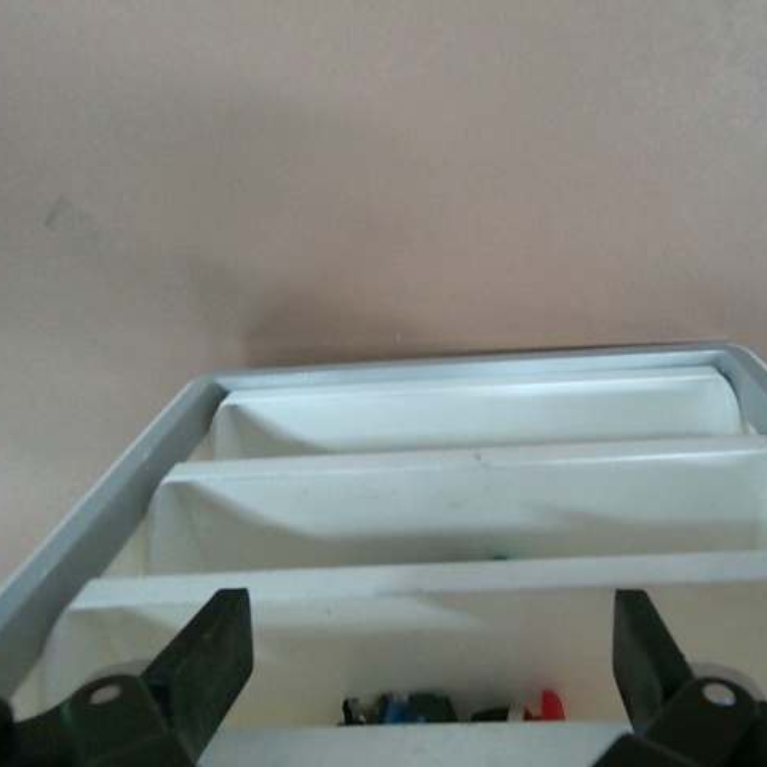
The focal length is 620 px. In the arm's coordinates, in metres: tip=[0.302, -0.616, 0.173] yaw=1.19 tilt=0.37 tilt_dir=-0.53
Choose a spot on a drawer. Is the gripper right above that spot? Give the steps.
Drawer: at (484, 480)
Spot straight below the gripper: (434, 624)
Error right in the picture: about 0.011 m
Error up in the picture: about -0.013 m (measured in the arm's xy plane; from this camera angle, the point appears above the landing spot)
Picture right, in the arm's axes = (cos(yaw), sin(yaw)) = (cos(1.19), sin(1.19)) = (0.372, 0.928)
Picture up, in the arm's axes = (-sin(yaw), cos(yaw)) = (-0.928, 0.372)
Move = error right * picture right + error up * picture up = 0.011 * (0.372, 0.928) + (-0.013) * (-0.928, 0.372) = (0.016, 0.005) m
Goal = tip + move = (0.302, -0.616) + (0.016, 0.005) = (0.318, -0.611) m
Length of the move = sqrt(0.016^2 + 0.005^2) = 0.017 m
Lined up (within 0.02 m)? 0.017 < 0.02, so yes
